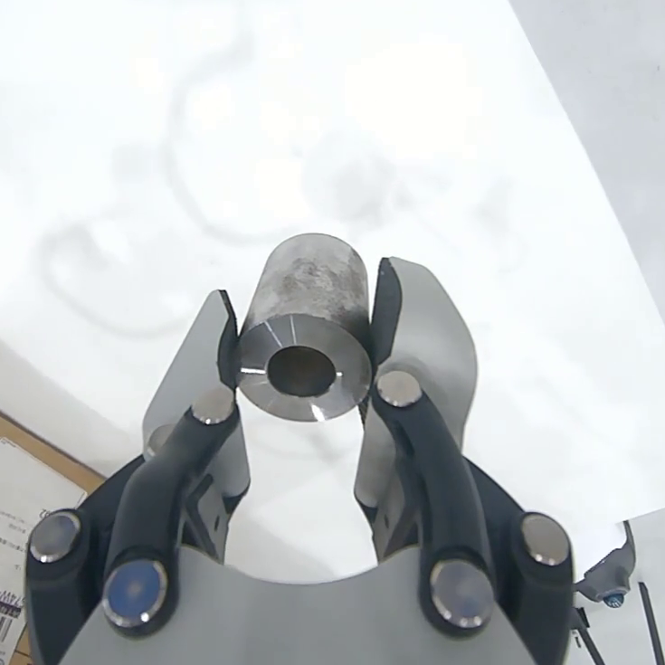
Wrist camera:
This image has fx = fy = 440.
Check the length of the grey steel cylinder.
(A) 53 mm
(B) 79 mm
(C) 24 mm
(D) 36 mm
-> (A) 53 mm
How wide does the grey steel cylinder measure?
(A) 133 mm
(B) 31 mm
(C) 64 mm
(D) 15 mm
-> (B) 31 mm
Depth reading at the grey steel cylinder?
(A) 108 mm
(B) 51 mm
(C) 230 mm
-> (A) 108 mm
